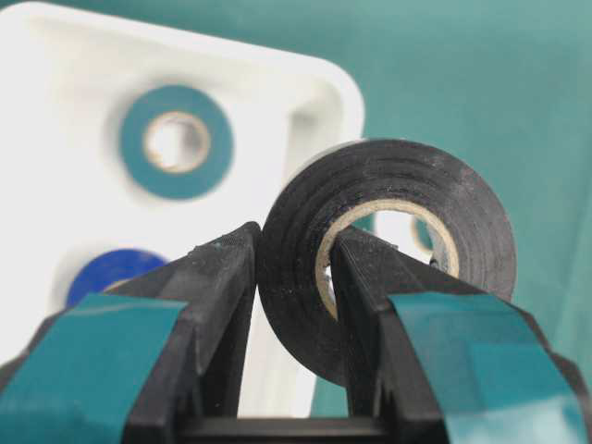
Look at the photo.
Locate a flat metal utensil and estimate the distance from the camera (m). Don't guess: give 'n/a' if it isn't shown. n/a
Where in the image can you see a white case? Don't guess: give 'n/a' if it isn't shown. (55, 139)
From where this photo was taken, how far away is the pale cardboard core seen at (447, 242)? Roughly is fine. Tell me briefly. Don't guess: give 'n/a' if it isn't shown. Maybe 0.14 meters.
